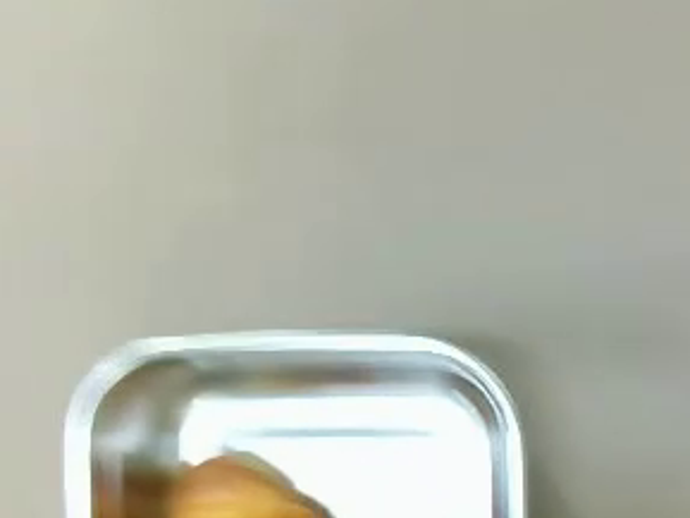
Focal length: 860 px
Could you estimate how far the spot at (502, 278) is from the camera?
Answer: Around 27.3 cm.
What depth would a depth sensor at the camera report for the spot at (373, 438)?
Answer: Around 27.3 cm.
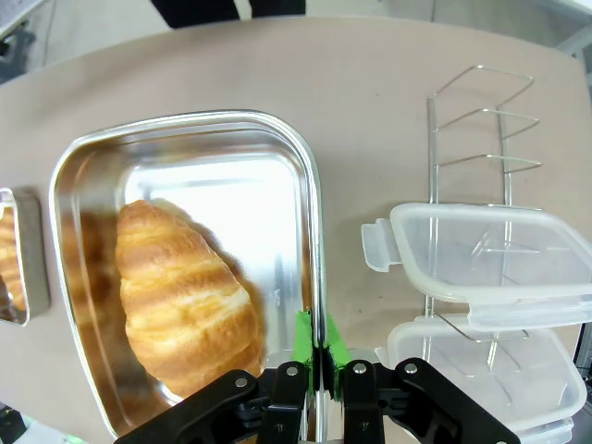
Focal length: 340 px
Could you estimate how far the spot at (240, 162) is from the camera?
Answer: Around 18.7 cm.
What depth would a depth sensor at the camera report for the spot at (414, 366)?
Answer: Around 11.2 cm.
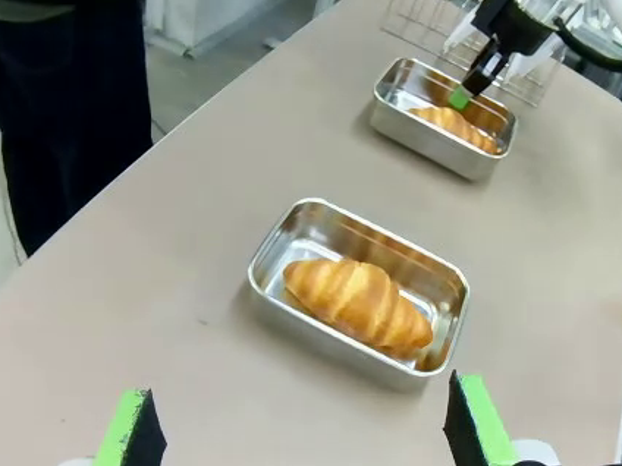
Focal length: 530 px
Could you estimate how far the spot at (352, 435) is from the camera?
Answer: Around 41.7 cm.
What depth would a depth sensor at the camera report for the spot at (596, 430)?
Answer: Around 47.0 cm.
